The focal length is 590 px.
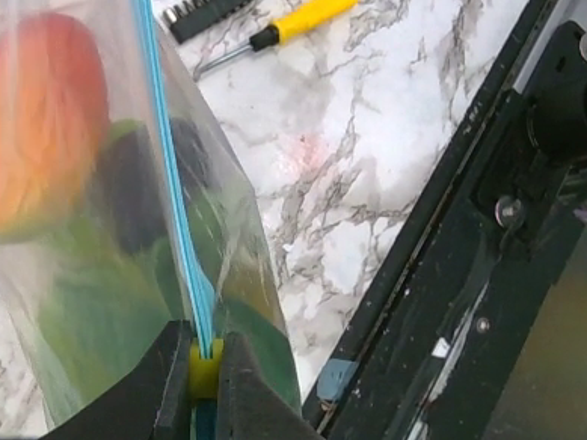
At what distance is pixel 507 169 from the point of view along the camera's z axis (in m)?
0.518

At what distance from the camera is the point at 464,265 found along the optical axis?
1.634 feet

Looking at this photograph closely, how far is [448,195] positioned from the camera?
502 mm

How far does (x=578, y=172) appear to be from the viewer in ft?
1.811

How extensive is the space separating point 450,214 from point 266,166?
164mm

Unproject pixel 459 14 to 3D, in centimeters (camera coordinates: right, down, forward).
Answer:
(13.7, -17.0, 52.5)

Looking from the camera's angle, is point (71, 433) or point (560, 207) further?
point (560, 207)

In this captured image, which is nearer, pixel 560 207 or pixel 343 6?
pixel 343 6

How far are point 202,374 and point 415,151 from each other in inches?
16.12

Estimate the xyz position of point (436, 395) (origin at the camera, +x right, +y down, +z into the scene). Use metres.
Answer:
(0.113, 0.140, 0.473)

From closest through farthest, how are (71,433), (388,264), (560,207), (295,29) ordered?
1. (71,433)
2. (295,29)
3. (388,264)
4. (560,207)

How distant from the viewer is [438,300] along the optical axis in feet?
1.590

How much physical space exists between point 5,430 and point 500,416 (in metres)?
0.385

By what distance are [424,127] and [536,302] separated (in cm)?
18.0

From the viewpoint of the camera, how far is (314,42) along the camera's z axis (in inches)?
18.24

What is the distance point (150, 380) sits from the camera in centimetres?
10.0

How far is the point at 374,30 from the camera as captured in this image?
0.487 metres

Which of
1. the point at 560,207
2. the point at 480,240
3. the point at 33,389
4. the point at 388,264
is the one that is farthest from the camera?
the point at 560,207

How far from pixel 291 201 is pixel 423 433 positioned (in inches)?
8.23

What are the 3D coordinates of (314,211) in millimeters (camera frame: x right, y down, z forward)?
(15, -6, 447)

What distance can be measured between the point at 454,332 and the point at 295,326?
142mm

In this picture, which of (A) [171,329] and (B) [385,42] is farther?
(B) [385,42]

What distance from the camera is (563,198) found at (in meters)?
0.548
